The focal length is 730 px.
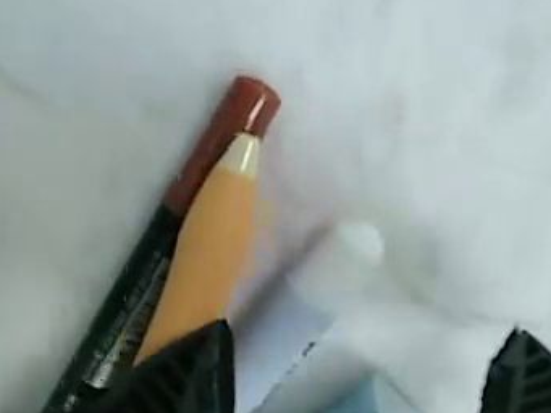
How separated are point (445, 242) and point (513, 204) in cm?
1.4

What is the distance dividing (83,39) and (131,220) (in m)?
0.033

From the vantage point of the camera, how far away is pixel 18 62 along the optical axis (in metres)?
0.132

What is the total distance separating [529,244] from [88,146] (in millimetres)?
82

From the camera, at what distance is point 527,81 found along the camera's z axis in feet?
0.417

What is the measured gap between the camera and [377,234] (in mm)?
133

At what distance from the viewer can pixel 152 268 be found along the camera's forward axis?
13.6 cm

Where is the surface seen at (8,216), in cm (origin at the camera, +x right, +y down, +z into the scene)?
(-5.0, 0.2, 13.8)

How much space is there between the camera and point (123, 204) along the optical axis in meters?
0.136

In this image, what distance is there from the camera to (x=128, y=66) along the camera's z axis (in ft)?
0.430

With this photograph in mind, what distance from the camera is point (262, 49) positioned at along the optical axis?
0.423 ft

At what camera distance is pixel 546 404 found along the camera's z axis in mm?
105

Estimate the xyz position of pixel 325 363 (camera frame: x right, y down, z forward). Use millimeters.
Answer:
(10, 30, 139)

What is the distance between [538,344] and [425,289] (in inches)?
0.97

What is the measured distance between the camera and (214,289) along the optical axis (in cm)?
13.1

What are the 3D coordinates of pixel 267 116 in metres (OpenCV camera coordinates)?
(-0.001, -0.016, 0.130)

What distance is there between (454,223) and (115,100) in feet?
0.214

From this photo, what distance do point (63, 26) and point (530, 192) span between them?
8.8 cm
